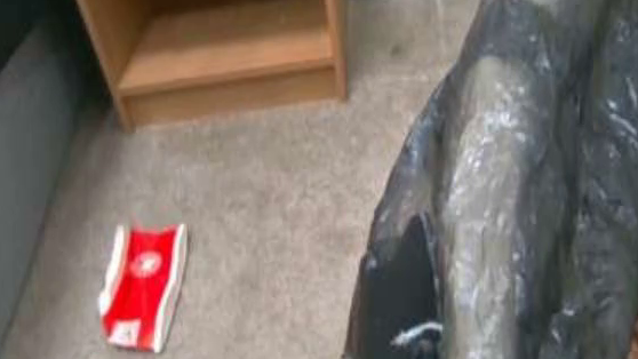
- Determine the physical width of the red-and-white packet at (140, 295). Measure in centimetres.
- Approximately 10.3 cm
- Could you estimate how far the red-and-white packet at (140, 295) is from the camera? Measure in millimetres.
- Approximately 732 mm
